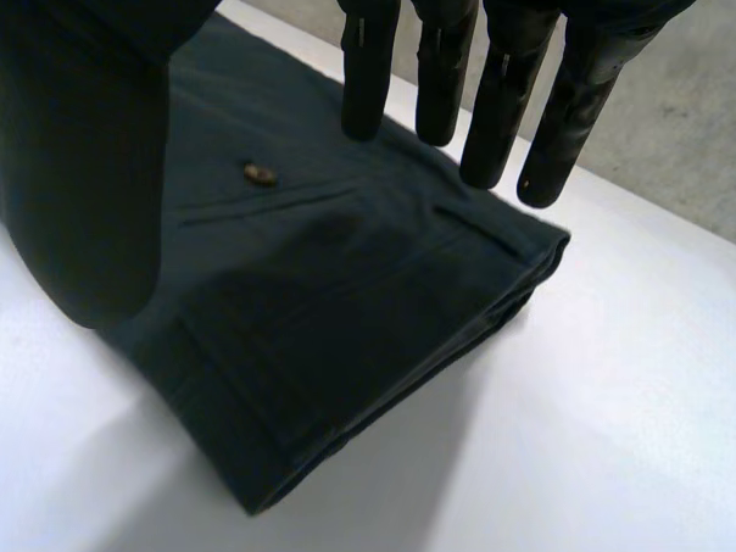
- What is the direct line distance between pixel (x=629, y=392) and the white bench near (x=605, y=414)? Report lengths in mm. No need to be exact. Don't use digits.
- Thirty-three millimetres.
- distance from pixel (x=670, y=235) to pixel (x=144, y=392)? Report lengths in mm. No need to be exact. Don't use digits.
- Five hundred eighty millimetres.
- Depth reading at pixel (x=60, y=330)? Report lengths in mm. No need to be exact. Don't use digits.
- One hundred fifty-nine millimetres.
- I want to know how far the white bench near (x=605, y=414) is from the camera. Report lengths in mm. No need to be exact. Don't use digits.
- Two hundred thirty millimetres.
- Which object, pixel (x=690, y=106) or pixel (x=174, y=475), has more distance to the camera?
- Pixel (x=690, y=106).
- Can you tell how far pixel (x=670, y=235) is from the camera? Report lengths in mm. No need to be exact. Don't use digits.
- Five hundred forty-nine millimetres.
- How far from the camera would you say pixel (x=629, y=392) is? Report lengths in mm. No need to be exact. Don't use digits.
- Two hundred fifty-three millimetres.
